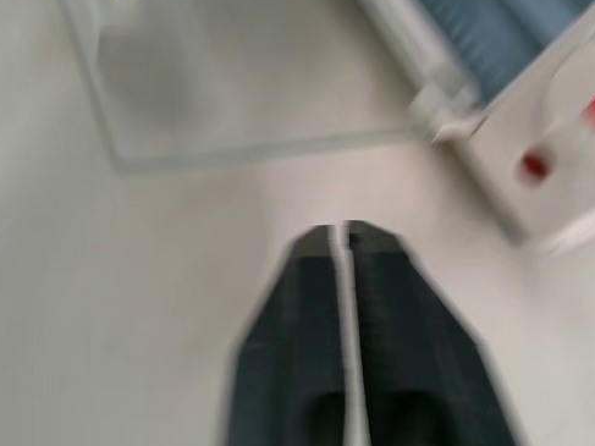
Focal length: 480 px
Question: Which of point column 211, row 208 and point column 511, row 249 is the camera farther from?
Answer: Point column 511, row 249 is farther.

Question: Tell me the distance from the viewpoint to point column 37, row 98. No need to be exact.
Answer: Depth: 181 mm.

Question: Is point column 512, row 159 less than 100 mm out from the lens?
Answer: nope

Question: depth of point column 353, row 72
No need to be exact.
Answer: Point column 353, row 72 sits about 256 mm away.

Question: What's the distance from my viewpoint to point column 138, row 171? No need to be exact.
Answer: I'd say 177 mm.

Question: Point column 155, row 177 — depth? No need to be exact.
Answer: 178 mm, roughly.

